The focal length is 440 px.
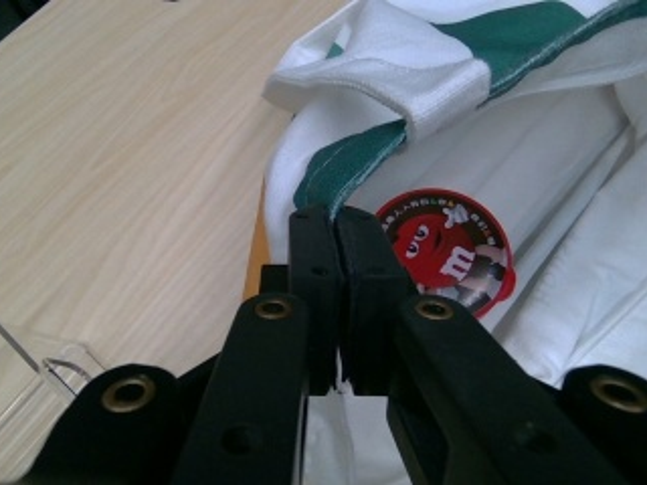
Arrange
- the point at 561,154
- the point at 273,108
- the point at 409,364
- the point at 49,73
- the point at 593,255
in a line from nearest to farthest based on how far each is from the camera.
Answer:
the point at 409,364 < the point at 593,255 < the point at 561,154 < the point at 273,108 < the point at 49,73

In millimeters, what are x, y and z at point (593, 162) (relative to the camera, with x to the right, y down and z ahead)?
(167, -49, 279)

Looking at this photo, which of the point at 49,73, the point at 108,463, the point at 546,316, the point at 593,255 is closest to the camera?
the point at 108,463

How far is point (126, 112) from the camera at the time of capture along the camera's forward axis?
326 mm

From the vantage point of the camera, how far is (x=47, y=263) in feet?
0.939

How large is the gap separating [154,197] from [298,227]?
222mm

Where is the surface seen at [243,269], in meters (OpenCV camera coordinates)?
(-0.051, 0.017, 0.276)

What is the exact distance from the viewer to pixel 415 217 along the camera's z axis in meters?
0.199

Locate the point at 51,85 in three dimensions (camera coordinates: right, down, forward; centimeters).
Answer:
(-21.9, -12.6, 34.0)

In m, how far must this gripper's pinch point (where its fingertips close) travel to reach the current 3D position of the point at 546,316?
0.165

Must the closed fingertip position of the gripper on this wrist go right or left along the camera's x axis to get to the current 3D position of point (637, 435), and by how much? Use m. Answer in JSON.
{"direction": "right", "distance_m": 0.034}

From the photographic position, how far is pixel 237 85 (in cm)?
32.7

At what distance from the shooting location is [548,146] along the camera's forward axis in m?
0.286

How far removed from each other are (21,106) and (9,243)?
11.9cm

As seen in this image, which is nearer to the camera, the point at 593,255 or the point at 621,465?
the point at 621,465

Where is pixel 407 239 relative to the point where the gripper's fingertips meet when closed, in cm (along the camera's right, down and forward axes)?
(3.2, -0.3, 8.3)

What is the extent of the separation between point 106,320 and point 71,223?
77 millimetres

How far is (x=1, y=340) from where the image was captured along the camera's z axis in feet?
0.886

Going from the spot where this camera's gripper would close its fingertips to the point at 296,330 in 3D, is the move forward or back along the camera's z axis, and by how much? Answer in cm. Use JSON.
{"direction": "back", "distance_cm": 4.1}

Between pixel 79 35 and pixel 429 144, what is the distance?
0.302 m

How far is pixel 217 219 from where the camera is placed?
289 mm

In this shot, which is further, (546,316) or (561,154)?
(561,154)

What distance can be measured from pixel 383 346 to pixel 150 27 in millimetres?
368

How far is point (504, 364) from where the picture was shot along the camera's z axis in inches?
2.52

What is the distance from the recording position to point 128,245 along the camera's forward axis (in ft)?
0.941

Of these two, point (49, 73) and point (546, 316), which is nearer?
point (546, 316)

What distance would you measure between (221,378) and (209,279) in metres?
0.223
